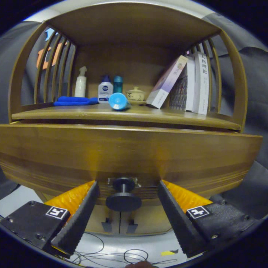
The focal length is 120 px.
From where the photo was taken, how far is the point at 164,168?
138 mm

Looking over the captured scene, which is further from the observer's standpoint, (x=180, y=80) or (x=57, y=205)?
(x=180, y=80)

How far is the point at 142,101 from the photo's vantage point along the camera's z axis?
43.5 cm

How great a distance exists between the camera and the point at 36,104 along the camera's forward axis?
245mm

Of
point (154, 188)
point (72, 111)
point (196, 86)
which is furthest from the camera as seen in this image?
point (196, 86)

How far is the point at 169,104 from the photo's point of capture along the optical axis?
513 millimetres

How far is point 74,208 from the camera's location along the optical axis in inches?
2.92

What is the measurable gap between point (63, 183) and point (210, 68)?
0.525 metres

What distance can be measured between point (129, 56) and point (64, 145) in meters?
0.536

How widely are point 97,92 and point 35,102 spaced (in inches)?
11.54

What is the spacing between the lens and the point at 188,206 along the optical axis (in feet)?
0.256

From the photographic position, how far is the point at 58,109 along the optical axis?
0.229 meters

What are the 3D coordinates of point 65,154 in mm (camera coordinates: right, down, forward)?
(-80, 27, 122)

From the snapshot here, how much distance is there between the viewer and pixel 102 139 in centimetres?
11.9

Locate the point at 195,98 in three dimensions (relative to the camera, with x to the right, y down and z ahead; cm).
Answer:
(20.9, -13.9, 35.2)

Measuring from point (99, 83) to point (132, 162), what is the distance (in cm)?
47.6

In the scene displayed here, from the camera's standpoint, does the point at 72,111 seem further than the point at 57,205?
Yes
